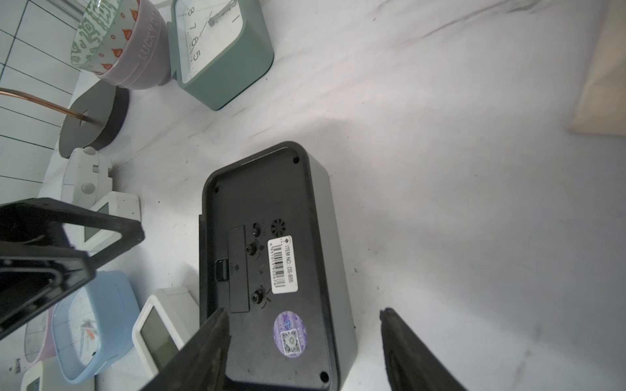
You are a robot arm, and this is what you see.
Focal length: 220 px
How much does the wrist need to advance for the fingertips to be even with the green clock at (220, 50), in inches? 7.3
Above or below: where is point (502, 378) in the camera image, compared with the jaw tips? below
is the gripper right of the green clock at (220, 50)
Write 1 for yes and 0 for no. 1
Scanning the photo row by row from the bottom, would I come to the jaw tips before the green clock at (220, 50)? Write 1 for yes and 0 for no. 1
